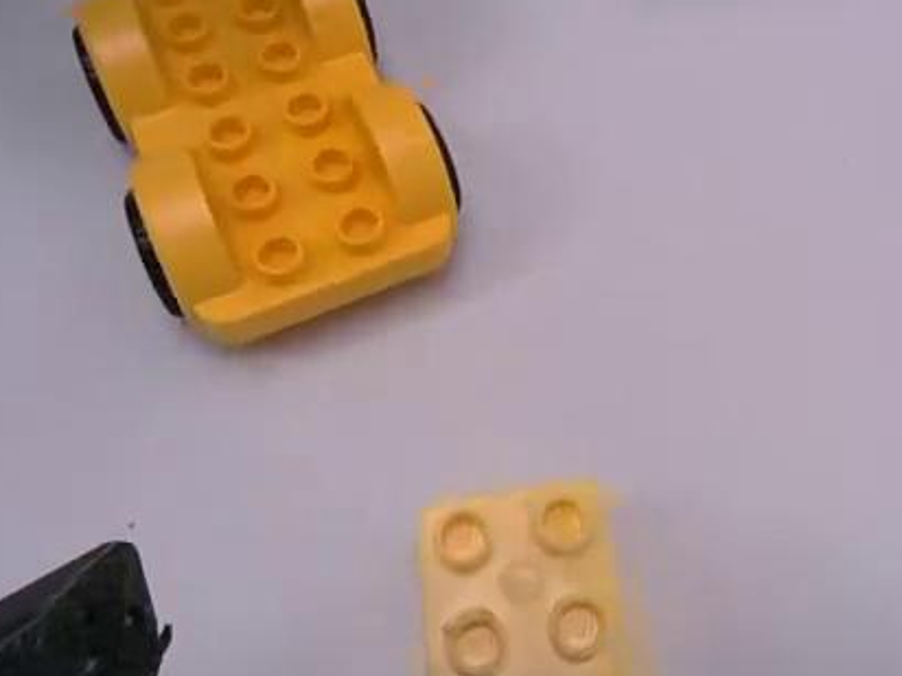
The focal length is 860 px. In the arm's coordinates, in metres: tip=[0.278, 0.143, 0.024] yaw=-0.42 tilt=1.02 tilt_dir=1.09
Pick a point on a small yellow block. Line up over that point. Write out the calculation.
Small yellow block: at (530, 659)
Going straight down, the gripper lands at: (547, 645)
Gap right in the picture ~ -0.003 m
Gap up in the picture ~ -0.003 m
Picture right, in the arm's axes = (cos(yaw), sin(yaw)) = (cos(-0.42), sin(-0.42)) = (0.913, -0.408)
Picture up, in the arm's axes = (-sin(yaw), cos(yaw)) = (0.408, 0.913)
Move = gap right * picture right + gap up * picture up = -0.003 * (0.913, -0.408) + (-0.003) * (0.408, 0.913) = (-0.004, -0.002) m
Goal = tip + move = (0.278, 0.143) + (-0.004, -0.002) = (0.274, 0.141) m
Distance to move = sqrt((-0.004)**2 + (-0.002)**2) = 0.004 m
Already lined up (within 0.02 m)? 0.004 < 0.02, so yes
